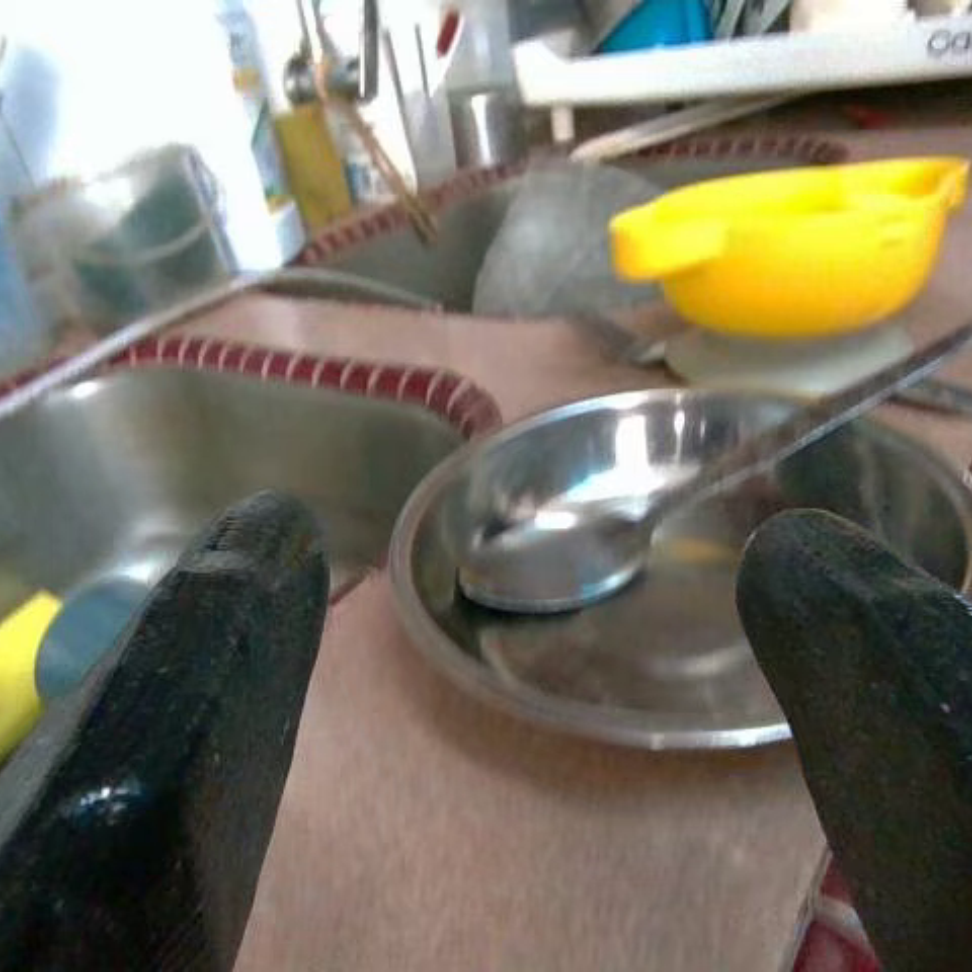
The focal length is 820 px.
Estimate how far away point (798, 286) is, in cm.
28.5
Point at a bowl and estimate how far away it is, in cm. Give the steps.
Position in the image: (815, 252)
Edge pixels: (617, 269), (940, 241)
Apparent size = sqrt((940 - 617)^2 + (269 - 241)^2) = 324 px
True size ≈ 11.4 cm
Distance from the camera = focal length * true size / apparent size = 820 * 11.4 / 324 = 28.9 cm
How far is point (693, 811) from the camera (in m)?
0.170
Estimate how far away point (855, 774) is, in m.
0.076
